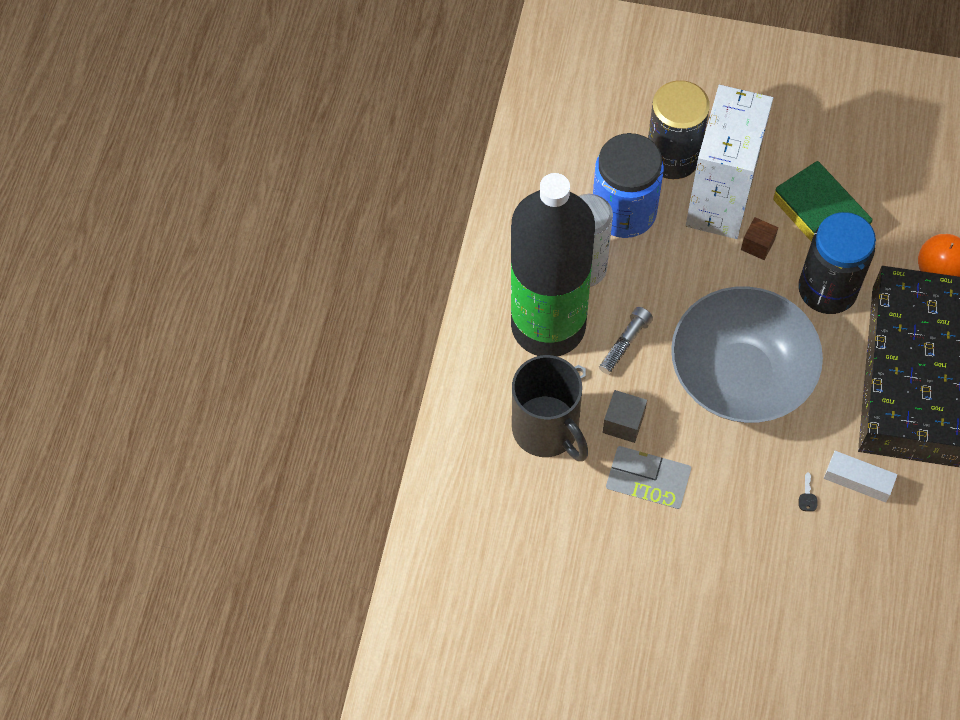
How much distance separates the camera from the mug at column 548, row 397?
6.4 ft

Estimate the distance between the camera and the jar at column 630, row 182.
6.4 ft

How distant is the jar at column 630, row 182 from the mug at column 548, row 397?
0.9 ft

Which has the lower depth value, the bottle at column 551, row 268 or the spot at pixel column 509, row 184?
the bottle at column 551, row 268

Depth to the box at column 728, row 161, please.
6.3 ft

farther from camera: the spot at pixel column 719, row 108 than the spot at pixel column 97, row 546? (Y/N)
N

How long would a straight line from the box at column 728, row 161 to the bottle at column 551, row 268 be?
0.9 ft

